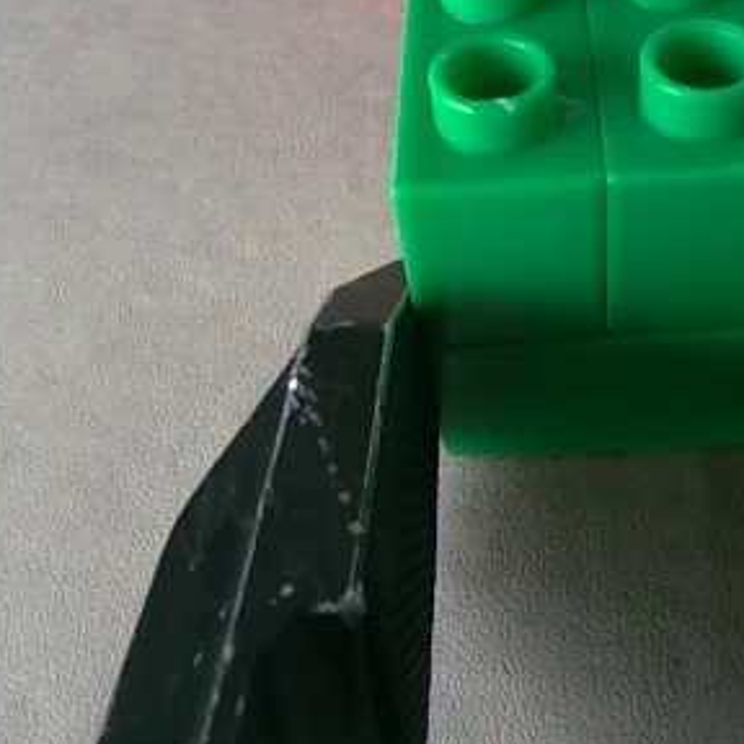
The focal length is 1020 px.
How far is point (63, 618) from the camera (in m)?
0.093
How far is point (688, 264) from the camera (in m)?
0.083
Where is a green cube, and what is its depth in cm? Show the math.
Location: (494, 187)
Opposite edges: (396, 133), (598, 133)
Apparent size = 598 − 396 = 202 px
Real size ≈ 1.6 cm
Distance = focal length × real size / apparent size = 1020 × 1.6 / 202 = 8.1 cm
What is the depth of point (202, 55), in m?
0.149
